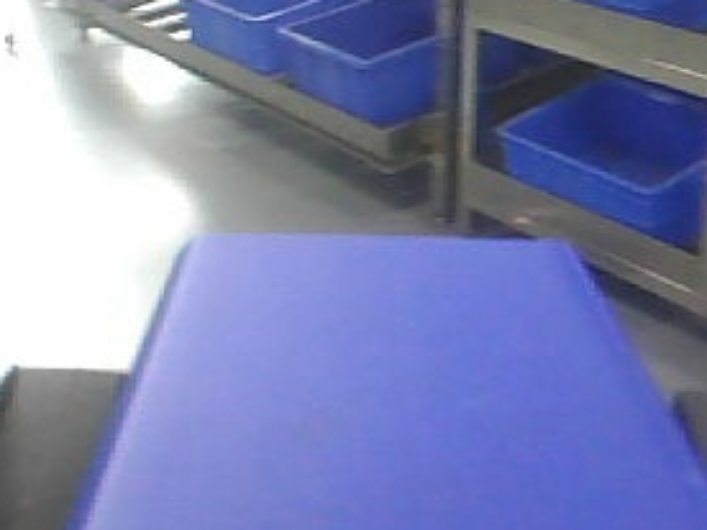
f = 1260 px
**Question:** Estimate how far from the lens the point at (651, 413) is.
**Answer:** Somewhere near 0.09 meters.

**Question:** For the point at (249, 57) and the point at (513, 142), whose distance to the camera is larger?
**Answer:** The point at (249, 57) lies farther out.

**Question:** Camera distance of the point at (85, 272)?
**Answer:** Roughly 2.51 meters.

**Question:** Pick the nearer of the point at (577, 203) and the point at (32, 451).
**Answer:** It looks like the point at (32, 451) is nearer.

